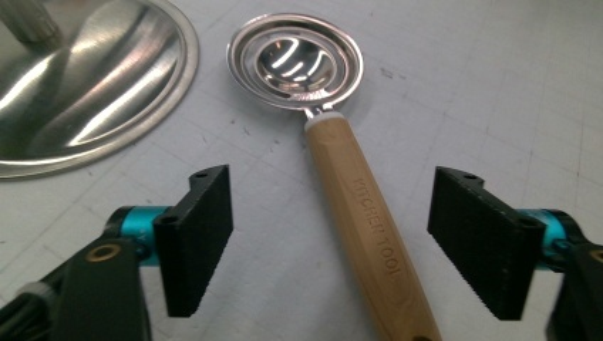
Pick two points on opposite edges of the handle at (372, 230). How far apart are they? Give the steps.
Physical size: about 2.1 cm
Opposite edges: (343, 242), (393, 222)
Size in pixels = sqrt((393 - 343)^2 + (242 - 222)^2) = 54 px
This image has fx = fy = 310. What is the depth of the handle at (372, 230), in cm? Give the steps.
Depth = focal length * physical size / size in pixels = 310 * 2.1 / 54 = 12.1 cm
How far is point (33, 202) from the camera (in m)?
0.129
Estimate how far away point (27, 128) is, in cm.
14.1
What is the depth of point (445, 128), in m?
0.167
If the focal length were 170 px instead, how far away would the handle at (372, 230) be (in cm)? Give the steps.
Depth = focal length * physical size / size in pixels = 170 * 2.1 / 54 = 6.6 cm
